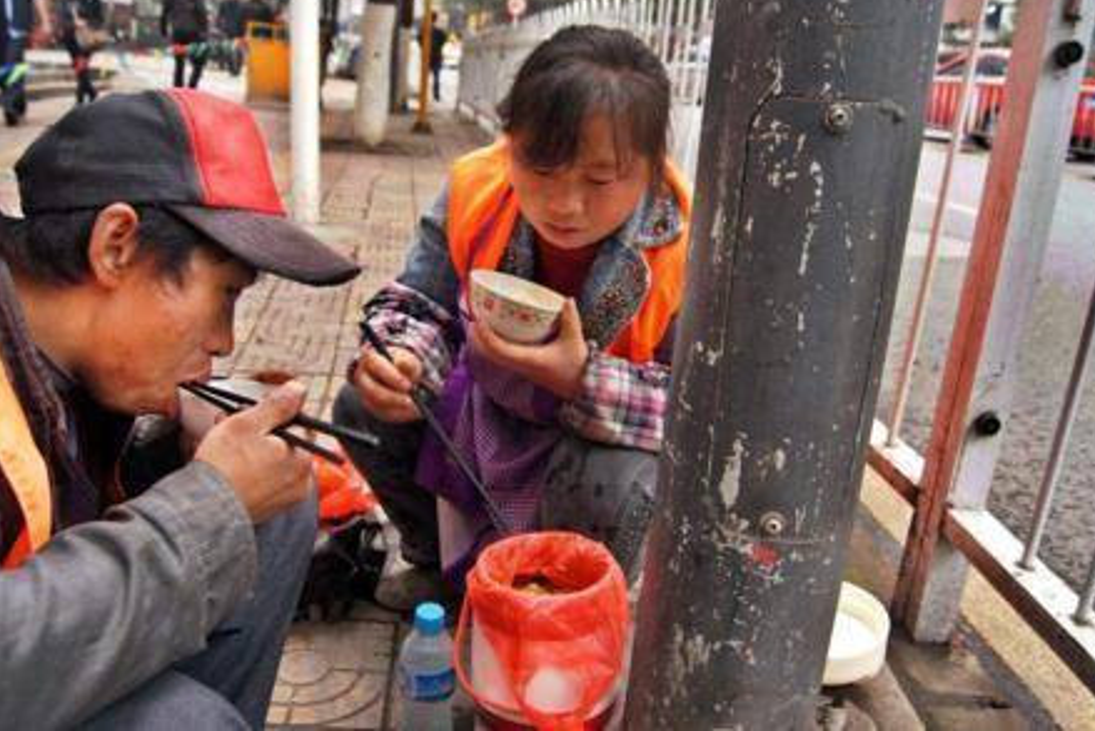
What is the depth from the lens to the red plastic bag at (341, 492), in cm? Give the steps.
Edge pixels: (345, 460), (345, 522)
True span parallel to the image plane ≈ 13.9 cm
Apparent span = 522 - 460 = 62 px
Focal length ≈ 1030 px
Distance from the camera = focal length × true span / apparent span = 1030 × 13.9 / 62 = 230.9 cm
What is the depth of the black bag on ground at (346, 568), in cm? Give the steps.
Edge pixels: (360, 517), (330, 621)
True span parallel to the image plane ≈ 23.4 cm
Apparent span = √((360 - 330)² + (621 - 517)²) = 108 px
Distance from the camera = focal length × true span / apparent span = 1030 × 23.4 / 108 = 223.2 cm
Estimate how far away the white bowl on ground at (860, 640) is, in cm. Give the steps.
Edge pixels: (855, 584), (835, 686)
True span parallel to the image plane ≈ 19.9 cm
Apparent span = √((855 - 835)² + (686 - 584)²) = 104 px
Distance from the camera = focal length × true span / apparent span = 1030 × 19.9 / 104 = 197.1 cm
